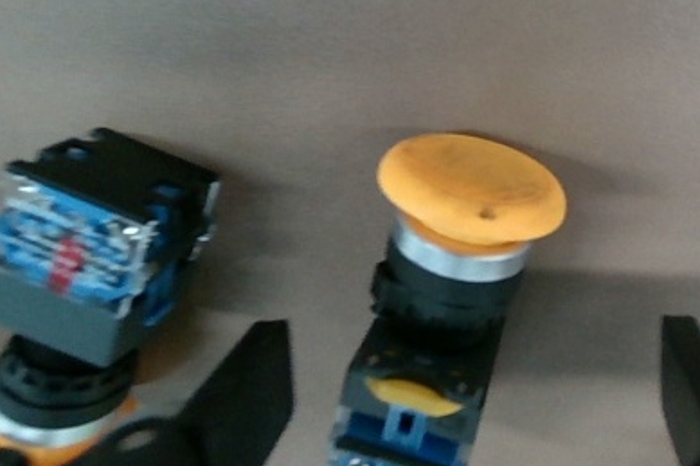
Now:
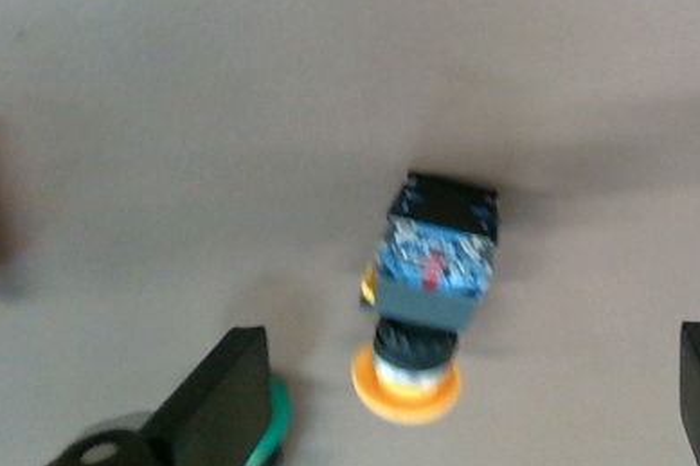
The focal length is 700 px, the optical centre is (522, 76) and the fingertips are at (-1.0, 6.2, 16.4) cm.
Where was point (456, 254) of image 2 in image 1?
[97, 242]
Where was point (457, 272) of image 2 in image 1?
[96, 269]
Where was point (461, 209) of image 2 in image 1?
[139, 184]
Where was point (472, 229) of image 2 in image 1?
[133, 210]
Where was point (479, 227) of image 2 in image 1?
[147, 210]
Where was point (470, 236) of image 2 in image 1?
[126, 219]
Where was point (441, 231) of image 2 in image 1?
[86, 205]
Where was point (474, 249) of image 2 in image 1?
[124, 238]
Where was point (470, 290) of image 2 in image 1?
[112, 298]
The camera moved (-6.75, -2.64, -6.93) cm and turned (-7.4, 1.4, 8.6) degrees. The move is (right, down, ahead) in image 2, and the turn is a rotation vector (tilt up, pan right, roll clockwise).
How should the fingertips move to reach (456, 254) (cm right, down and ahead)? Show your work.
In image 1: (97, 242)
Lens distortion: small
Corrected for the turn = (97, 242) rotated by (7.4, -1.4, -8.6) degrees = (108, 212)
Disparity in x = 108 - 456 = -348 px
Pixels from centre = 108 - 522 = -414 px
Depth = (focal length × move right - pixels from centre × move ahead) / disparity = (700 × (-6.75) - (-414) × (-6.93)) / (-348) = (-4725 - 2869.02) / (-348) = -7594.02 / (-348) = 21.8 cm
Right of the camera = (x - centre x) × depth / focal length = (456 - 522) × 21.8 / 700 = -2.1 cm
Down from the camera = (y - centre y) × depth / focal length = (254 - 76) × 21.8 / 700 = 5.5 cm
From the fingertips = (right, down, depth) - fingertips = (-2.1, 5.5, 21.8) - (-1.0, 6.2, 16.4) = (-1.1, -0.7, 5.4) cm
Would the fingertips close on that exact spot? no
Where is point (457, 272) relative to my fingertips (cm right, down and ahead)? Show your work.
In image 1: (96, 269)
Lens distortion: small
Corrected for the turn = (96, 269) rotated by (7.4, -1.4, -8.6) degrees = (113, 238)
Disparity in x = 113 - 457 = -344 px
Pixels from centre = 113 - 522 = -409 px
Depth = (focal length × move right - pixels from centre × move ahead) / disparity = (700 × (-6.75) - (-409) × (-6.93)) / (-344) = (-4725 - 2834.37) / (-344) = -7559.37 / (-344) = 22.0 cm
Right of the camera = (x - centre x) × depth / focal length = (457 - 522) × 22.0 / 700 = -2.0 cm
Down from the camera = (y - centre y) × depth / focal length = (272 - 76) × 22.0 / 700 = 6.2 cm
From the fingertips = (right, down, depth) - fingertips = (-2.0, 6.2, 22.0) - (-1.0, 6.2, 16.4) = (-1.0, 0.0, 5.6) cm
Would the fingertips close on that exact spot? no
